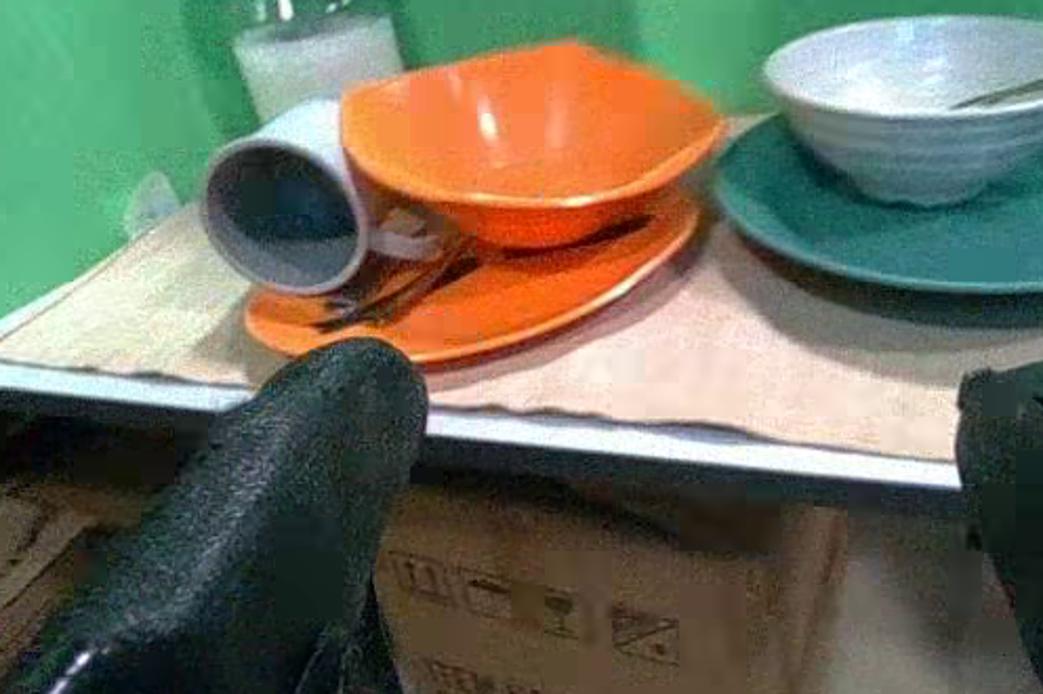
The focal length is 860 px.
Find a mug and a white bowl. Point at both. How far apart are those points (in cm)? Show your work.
Mug: at (291, 215), depth ≈ 42.1 cm
White bowl: at (867, 89), depth ≈ 45.7 cm
Difference across the image ≈ 30.3 cm
Depth difference = 45.7 − 42.1 = 3.6 cm
Total distance = √(difference across the image² + depth difference²) = √(30.3² + 3.6²) = 30.5 cm
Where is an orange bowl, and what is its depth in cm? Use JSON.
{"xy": [543, 146], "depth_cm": 48.0}
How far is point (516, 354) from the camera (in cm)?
35.5
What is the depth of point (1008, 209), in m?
0.387
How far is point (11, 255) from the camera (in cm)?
46.8
